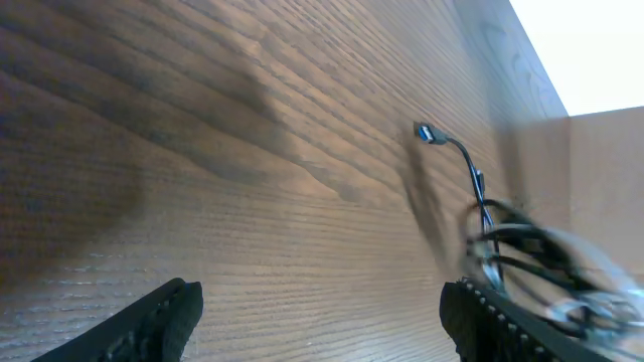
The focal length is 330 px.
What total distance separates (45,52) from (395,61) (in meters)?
0.217

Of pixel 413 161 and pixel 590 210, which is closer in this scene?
pixel 413 161

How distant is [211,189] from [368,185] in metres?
0.115

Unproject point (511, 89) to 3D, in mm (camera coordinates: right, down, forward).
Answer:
(287, -140, 498)

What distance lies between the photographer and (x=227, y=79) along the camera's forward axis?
0.149 m

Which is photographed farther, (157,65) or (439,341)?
(439,341)

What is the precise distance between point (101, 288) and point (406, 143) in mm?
219

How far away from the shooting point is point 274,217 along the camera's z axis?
0.546ft

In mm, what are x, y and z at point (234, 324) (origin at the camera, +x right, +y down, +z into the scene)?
(-41, 66, 149)

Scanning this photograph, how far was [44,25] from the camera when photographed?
10.3 centimetres

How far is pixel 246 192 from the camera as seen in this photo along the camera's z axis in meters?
0.155

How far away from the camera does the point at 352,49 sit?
217mm

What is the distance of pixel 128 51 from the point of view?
0.120m

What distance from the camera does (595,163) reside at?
0.864 metres

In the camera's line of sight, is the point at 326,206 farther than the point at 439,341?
No

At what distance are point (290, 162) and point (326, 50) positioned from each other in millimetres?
75

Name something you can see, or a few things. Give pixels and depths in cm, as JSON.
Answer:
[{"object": "blue-tipped plug", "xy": [428, 133], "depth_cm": 28.9}]

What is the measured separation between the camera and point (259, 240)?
15.9 cm
